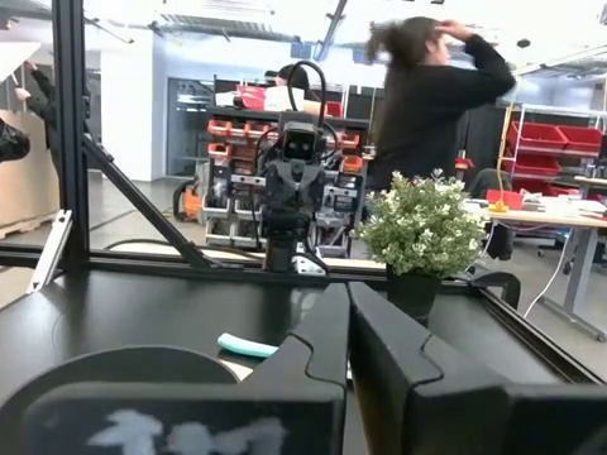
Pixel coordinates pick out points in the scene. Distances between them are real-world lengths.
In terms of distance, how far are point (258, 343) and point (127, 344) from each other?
0.509ft

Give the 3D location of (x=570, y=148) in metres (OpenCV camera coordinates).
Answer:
(2.352, -0.695, 3.562)

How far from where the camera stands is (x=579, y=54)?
4505mm

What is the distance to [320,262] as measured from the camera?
2.459 ft

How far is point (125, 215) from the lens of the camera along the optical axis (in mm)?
3795

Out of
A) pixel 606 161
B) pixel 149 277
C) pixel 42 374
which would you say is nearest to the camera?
pixel 42 374

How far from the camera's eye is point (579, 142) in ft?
11.702

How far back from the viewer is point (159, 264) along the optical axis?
0.718 metres

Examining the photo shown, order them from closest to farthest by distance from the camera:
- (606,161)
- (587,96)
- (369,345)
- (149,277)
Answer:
(369,345), (149,277), (606,161), (587,96)

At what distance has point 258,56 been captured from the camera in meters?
5.117

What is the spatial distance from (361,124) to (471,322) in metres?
1.808

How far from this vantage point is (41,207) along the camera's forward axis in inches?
141.72

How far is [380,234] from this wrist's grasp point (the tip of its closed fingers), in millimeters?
460

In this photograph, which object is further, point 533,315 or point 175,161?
point 175,161

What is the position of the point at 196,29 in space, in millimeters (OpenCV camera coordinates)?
(-1310, -2421, 4989)

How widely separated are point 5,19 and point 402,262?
5800mm

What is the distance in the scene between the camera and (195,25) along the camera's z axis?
4.957 meters

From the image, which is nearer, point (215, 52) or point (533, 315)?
point (533, 315)

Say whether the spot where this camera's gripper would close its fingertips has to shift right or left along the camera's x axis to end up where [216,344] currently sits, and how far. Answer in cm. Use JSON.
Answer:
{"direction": "left", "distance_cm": 11.7}

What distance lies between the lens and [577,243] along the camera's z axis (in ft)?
9.304

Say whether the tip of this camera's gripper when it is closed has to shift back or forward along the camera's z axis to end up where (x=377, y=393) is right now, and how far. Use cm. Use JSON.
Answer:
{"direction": "back", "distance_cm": 3.2}

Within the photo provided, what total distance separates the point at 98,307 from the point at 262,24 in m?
4.994

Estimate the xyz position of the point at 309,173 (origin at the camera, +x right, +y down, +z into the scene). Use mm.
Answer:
(7, -71, 546)

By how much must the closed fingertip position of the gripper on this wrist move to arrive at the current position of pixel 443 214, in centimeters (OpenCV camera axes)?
(17.1, -3.6, 42.3)

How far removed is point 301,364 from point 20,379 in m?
0.453

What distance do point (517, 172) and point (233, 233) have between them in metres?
2.644

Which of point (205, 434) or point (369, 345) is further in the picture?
point (369, 345)
